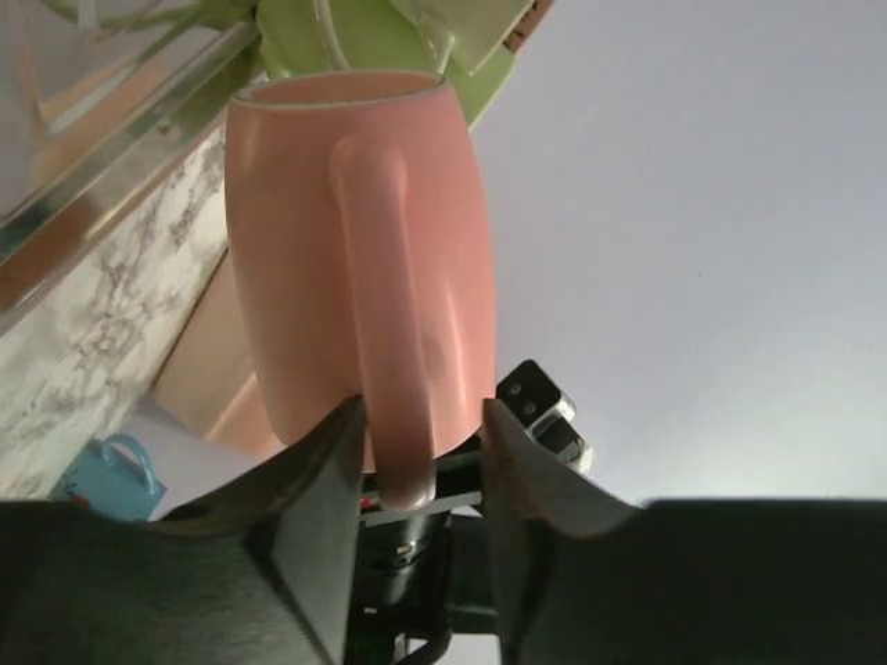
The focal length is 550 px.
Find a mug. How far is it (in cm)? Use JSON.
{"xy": [345, 250], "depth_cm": 12.7}
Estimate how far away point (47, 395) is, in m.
0.35
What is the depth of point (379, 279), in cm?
12.0
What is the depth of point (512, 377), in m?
0.33
